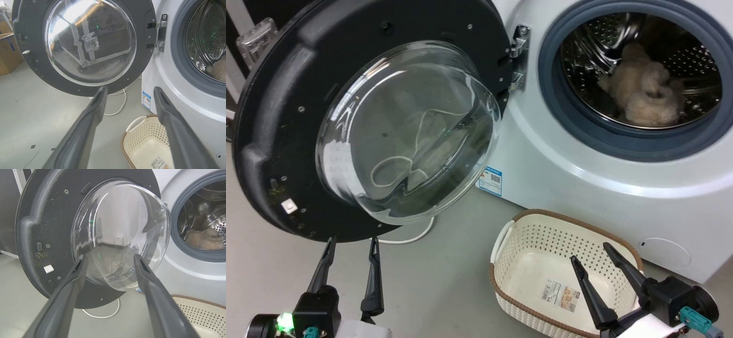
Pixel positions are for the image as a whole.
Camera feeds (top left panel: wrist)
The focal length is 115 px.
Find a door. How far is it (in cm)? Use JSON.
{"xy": [86, 44], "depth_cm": 33.0}
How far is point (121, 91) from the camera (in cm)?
94.5
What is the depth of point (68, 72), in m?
0.361
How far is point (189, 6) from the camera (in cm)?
34.2
